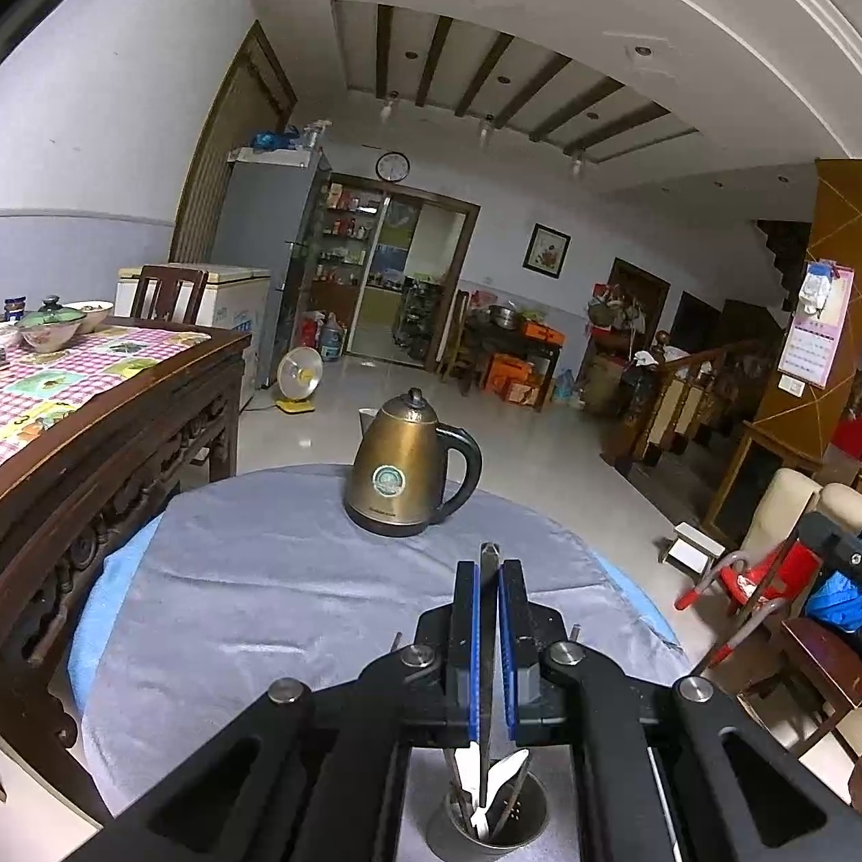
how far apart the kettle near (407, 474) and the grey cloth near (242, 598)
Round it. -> 32cm
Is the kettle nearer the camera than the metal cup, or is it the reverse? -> the metal cup
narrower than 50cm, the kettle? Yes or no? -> yes
